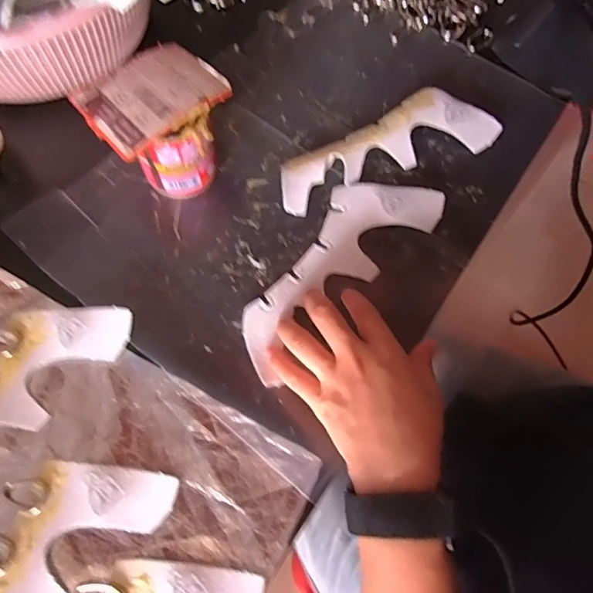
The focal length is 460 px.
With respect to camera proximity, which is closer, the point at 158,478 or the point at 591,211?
the point at 158,478

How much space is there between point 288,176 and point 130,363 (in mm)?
197

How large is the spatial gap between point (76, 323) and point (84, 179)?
0.454 feet

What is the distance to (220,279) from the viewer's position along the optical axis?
0.373 m

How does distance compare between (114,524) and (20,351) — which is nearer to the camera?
(114,524)

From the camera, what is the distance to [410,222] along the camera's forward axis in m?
0.388

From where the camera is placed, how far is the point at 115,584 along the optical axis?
290 millimetres

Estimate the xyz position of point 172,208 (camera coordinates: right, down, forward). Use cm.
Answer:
(-10.7, -7.6, 39.5)

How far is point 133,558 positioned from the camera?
0.973 ft

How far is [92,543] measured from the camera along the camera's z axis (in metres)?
0.301

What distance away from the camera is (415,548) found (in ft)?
0.794

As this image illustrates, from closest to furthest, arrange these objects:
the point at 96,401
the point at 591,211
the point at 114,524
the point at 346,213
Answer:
the point at 114,524 → the point at 96,401 → the point at 346,213 → the point at 591,211

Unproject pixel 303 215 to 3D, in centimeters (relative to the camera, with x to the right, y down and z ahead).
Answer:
(0.6, -7.0, 39.3)

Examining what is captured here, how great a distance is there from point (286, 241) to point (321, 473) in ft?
0.606

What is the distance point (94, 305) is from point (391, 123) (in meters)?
0.300

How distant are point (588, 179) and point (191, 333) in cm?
136.9

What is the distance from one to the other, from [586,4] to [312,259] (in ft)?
0.752

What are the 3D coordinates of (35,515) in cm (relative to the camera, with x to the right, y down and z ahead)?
(-17.1, 14.3, 30.1)

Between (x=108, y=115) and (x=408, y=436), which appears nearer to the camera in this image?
(x=408, y=436)

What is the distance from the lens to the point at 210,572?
0.292 metres

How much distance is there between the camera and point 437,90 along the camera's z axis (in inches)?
16.96

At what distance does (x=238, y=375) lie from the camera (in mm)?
340

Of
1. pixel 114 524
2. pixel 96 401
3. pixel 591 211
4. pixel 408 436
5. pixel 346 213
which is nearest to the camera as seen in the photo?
pixel 408 436
